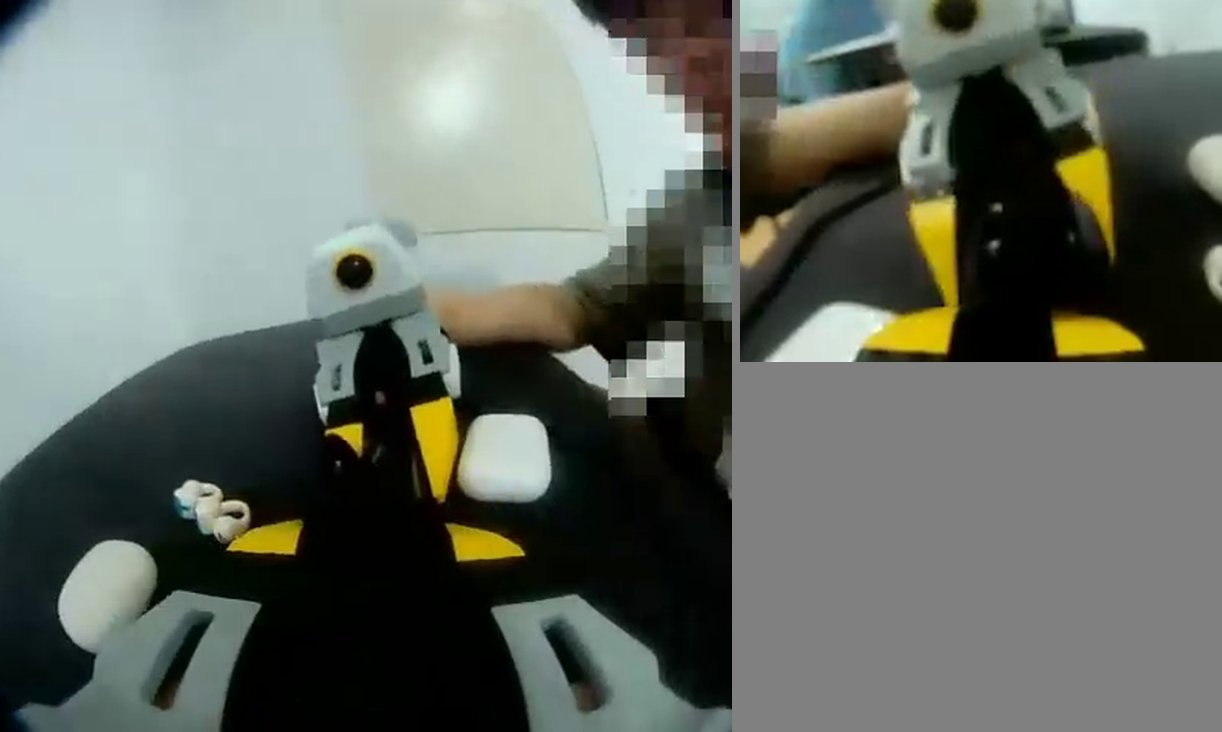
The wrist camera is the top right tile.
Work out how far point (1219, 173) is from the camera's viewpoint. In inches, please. 6.3 inches.
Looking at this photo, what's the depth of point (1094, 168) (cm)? 15.3 centimetres.
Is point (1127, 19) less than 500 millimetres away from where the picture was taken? Nope.
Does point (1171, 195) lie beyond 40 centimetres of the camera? Nope.
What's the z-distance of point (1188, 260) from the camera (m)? 0.144 metres.
